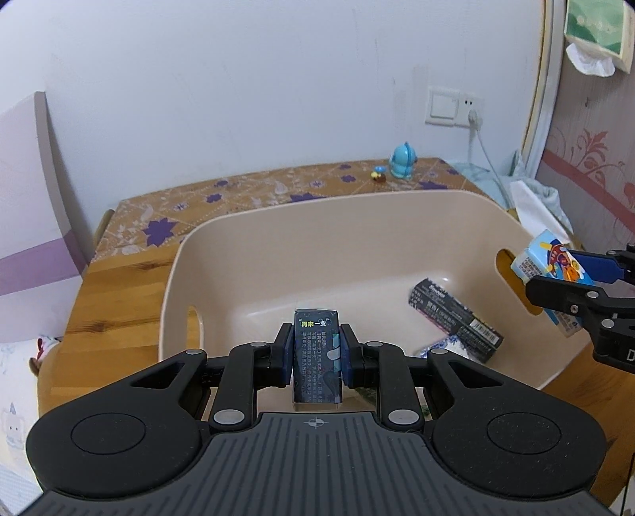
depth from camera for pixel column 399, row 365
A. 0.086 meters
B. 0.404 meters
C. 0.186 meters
A
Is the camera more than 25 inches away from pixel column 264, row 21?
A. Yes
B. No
B
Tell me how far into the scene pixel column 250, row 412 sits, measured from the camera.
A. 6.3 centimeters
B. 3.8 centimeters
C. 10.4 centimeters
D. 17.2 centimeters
A
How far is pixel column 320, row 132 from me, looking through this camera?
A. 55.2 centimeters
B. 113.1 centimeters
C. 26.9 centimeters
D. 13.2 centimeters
A
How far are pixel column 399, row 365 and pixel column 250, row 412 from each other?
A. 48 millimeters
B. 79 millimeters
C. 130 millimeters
A
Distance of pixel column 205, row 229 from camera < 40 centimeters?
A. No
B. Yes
B
